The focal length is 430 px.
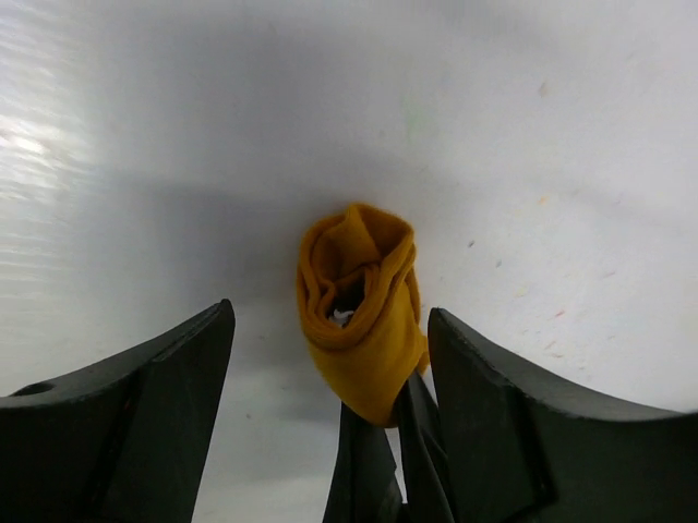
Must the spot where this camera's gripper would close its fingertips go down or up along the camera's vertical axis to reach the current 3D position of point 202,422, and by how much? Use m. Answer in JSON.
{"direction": "down", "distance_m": 0.026}

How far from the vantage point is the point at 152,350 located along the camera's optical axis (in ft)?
0.33

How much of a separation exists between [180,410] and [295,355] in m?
0.11

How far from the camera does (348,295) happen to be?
174 mm

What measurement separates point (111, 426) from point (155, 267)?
0.10 metres

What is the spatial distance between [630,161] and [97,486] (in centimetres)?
26.3

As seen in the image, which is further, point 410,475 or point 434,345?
point 410,475

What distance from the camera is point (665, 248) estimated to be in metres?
0.28

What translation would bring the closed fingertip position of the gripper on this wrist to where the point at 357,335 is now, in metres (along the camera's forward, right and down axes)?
(0.004, 0.009, 0.008)

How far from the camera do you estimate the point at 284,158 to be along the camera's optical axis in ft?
0.52

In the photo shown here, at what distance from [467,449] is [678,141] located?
0.748ft

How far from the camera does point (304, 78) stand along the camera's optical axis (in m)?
0.15

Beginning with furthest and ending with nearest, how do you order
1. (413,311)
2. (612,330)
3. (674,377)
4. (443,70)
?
(674,377) → (612,330) → (413,311) → (443,70)

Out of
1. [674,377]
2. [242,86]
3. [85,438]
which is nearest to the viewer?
[85,438]

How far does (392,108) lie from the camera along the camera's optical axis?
16.3cm

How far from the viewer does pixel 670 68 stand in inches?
7.96

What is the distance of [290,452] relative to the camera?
0.802ft

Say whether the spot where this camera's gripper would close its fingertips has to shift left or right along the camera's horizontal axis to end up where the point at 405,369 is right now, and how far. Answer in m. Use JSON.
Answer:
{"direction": "right", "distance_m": 0.030}

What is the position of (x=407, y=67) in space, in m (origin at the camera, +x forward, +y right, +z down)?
(0.157, 0.022, -0.073)

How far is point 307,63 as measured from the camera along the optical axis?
14.4cm

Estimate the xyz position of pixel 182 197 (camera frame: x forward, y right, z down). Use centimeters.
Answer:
(15.2, -5.9, -2.4)

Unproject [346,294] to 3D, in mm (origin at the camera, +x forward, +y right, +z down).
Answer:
(174, 0, 12)

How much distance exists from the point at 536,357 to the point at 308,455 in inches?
6.42

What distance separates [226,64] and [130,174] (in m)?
0.05

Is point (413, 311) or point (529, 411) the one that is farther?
point (413, 311)

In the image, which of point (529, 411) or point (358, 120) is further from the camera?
point (358, 120)

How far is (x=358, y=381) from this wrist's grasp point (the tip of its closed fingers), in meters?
0.03
